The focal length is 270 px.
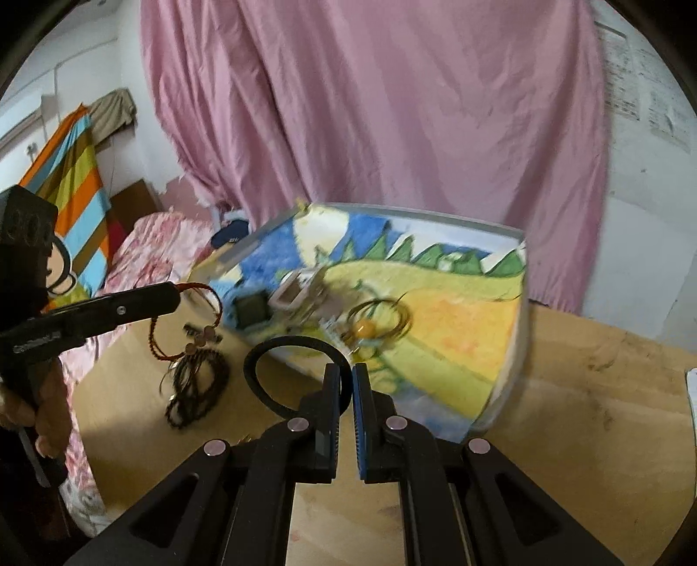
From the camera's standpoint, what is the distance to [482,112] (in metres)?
0.451

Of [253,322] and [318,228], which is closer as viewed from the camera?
[253,322]

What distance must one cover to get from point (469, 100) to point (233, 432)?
748 millimetres

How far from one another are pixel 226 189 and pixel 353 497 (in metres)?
1.255

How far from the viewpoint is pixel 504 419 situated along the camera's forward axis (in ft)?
0.487

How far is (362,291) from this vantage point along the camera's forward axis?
0.273 m

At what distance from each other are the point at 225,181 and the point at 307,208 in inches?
34.75

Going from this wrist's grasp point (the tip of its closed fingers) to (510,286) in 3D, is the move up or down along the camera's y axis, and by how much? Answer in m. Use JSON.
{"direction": "up", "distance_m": 0.052}

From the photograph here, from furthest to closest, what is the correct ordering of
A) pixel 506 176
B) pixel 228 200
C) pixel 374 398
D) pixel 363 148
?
1. pixel 228 200
2. pixel 363 148
3. pixel 506 176
4. pixel 374 398

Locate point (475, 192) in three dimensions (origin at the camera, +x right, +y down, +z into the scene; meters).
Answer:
(0.352, -0.298, 0.614)

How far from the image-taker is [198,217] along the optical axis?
1667mm

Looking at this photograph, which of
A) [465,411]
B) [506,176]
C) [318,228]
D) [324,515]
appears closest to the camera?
[324,515]

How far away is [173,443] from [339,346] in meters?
0.172

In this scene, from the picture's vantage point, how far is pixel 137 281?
1135mm

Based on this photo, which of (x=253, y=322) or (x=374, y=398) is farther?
(x=253, y=322)

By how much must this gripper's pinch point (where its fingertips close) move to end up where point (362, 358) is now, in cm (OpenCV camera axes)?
(1.3, 0.6, 7.2)

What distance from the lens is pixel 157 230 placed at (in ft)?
5.071

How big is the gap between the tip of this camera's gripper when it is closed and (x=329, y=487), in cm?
8.2

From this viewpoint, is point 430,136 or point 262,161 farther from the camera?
point 262,161

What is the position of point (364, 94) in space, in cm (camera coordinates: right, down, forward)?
(5.8, -60.6, 60.4)

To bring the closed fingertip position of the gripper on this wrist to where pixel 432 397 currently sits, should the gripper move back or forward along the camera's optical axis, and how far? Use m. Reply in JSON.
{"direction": "forward", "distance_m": 0.032}

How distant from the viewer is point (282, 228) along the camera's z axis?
1.332 feet

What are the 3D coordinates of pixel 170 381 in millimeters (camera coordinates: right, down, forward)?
(-181, 81, 228)

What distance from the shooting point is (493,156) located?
51.4 cm

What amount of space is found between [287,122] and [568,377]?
870mm

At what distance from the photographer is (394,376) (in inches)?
7.32

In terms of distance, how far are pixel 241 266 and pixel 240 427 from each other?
229 mm
